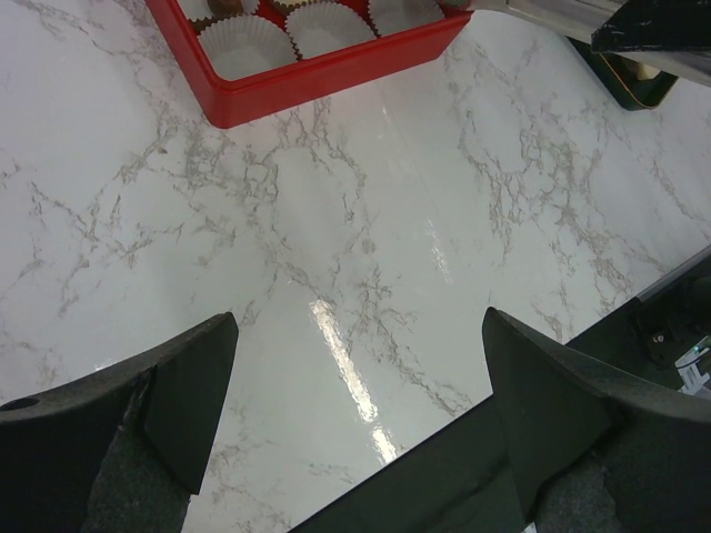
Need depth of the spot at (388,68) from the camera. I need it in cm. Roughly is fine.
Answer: It's about 39 cm away.
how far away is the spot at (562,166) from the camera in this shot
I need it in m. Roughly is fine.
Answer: It's about 0.47 m away.
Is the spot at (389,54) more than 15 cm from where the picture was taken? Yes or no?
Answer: yes
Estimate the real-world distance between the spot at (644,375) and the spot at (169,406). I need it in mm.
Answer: Around 509 mm.
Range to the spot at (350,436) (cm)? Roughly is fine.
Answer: Around 34 cm.
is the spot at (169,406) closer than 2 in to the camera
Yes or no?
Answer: no
